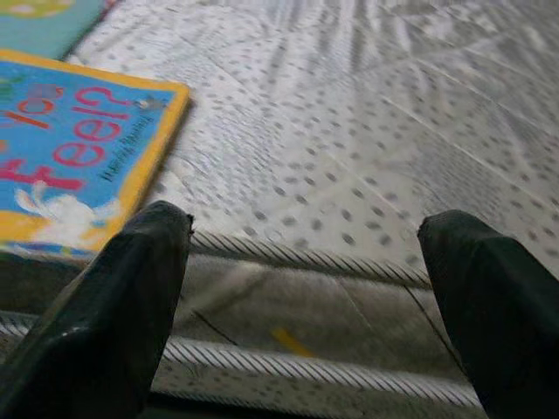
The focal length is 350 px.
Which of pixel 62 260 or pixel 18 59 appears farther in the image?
pixel 18 59

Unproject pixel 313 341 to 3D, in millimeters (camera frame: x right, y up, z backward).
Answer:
(19, -79, -208)

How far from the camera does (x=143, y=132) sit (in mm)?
234

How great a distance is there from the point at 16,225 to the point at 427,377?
0.239 meters

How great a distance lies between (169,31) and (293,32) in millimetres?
132

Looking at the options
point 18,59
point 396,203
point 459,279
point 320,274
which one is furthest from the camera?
point 18,59

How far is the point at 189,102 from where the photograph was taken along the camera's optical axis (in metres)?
0.278

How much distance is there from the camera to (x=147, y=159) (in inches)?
8.50

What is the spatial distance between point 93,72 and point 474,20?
0.503m

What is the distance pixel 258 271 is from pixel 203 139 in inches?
4.31

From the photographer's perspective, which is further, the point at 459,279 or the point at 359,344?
the point at 359,344

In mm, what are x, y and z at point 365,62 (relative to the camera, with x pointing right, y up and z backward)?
(87, 147, -364)

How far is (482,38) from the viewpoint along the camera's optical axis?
45.9 centimetres

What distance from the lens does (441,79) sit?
362 millimetres

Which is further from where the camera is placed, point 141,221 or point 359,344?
point 359,344

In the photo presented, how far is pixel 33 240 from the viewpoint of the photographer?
16.5cm

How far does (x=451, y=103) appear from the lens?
332 mm

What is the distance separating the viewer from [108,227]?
176 millimetres

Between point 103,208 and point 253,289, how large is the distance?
0.294 feet

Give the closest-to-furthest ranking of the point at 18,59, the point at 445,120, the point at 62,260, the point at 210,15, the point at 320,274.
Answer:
the point at 62,260 < the point at 320,274 < the point at 18,59 < the point at 445,120 < the point at 210,15

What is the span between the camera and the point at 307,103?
0.978 ft

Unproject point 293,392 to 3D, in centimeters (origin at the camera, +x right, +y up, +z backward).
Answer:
(0.9, -13.1, -24.9)

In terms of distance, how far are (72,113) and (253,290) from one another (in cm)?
16.9
